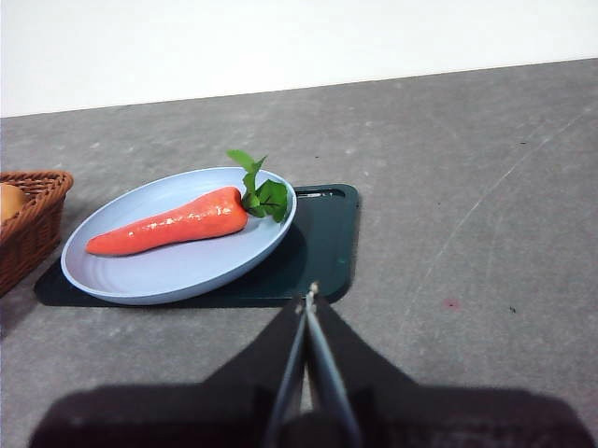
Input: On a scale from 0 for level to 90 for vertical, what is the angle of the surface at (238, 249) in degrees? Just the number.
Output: 0
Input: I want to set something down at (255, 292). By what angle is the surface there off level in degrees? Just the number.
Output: 6
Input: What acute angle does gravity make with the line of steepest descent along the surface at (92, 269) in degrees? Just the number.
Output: 56
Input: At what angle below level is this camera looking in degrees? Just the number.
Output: 33
